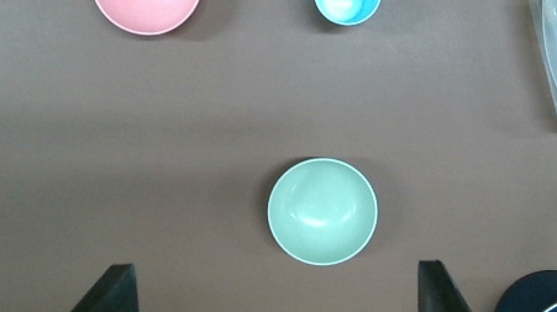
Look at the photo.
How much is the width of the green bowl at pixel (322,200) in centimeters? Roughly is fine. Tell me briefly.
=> Roughly 14 cm.
